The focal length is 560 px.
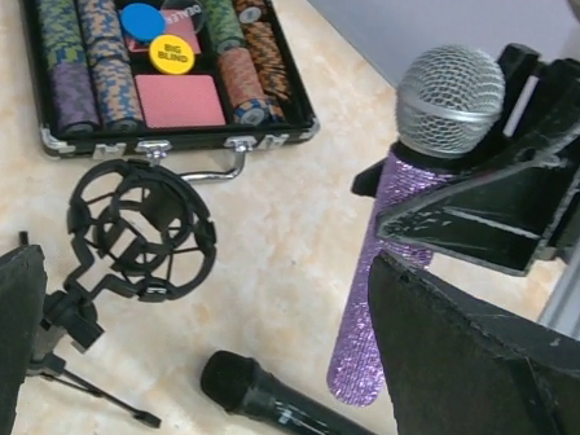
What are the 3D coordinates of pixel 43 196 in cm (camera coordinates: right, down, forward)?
(-22.7, -1.9, 48.6)

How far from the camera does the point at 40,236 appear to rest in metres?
0.471

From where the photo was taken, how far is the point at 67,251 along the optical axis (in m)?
0.479

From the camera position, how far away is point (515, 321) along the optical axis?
102 mm

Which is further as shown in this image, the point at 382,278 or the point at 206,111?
the point at 206,111

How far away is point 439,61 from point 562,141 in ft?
0.218

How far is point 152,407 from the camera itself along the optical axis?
0.462 m

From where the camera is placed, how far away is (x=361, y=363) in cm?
37.6

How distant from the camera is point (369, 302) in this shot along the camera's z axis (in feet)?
0.503

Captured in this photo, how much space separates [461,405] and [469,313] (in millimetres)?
15

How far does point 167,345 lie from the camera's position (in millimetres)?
490

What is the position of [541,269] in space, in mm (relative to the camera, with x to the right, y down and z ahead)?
(308, 64, 756)

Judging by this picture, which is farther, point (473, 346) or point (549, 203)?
point (549, 203)

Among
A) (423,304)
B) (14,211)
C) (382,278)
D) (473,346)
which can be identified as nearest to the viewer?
(473,346)

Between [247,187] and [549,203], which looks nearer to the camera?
[549,203]

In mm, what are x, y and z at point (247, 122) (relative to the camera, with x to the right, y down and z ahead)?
(-47, -103, 602)

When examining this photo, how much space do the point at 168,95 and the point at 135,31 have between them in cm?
8.5

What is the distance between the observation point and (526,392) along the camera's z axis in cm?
8.2

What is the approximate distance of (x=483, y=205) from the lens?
12.00 inches

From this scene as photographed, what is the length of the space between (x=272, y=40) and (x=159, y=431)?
17.23 inches

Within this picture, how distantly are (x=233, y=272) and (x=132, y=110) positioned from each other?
0.185m

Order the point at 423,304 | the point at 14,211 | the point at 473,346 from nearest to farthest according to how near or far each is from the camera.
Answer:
the point at 473,346, the point at 423,304, the point at 14,211

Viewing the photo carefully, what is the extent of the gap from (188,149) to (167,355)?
0.213 metres
